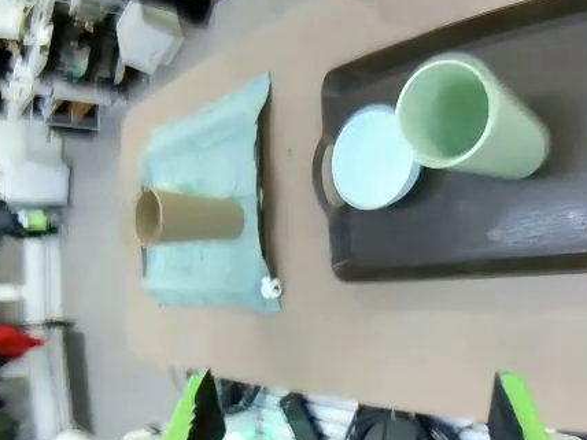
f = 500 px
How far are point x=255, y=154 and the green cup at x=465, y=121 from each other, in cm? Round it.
It comes to 37 cm.
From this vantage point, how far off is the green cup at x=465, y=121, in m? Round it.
About 0.44 m from the camera.
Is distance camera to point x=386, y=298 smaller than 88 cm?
yes
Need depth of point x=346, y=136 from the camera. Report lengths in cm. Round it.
Close to 58 cm.
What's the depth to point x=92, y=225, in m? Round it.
Somewhere near 3.53 m.
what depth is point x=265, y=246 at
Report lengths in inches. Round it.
Roughly 30 in.
